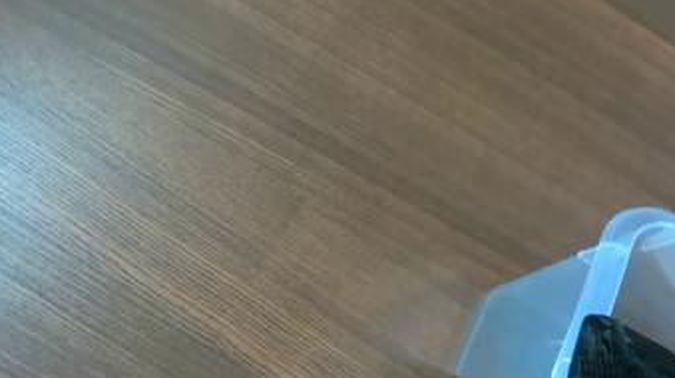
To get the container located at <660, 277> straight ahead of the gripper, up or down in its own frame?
Go down.
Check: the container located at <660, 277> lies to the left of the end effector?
Nope.
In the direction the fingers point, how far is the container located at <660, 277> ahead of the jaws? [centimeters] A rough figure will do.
That'd be 17 centimeters.
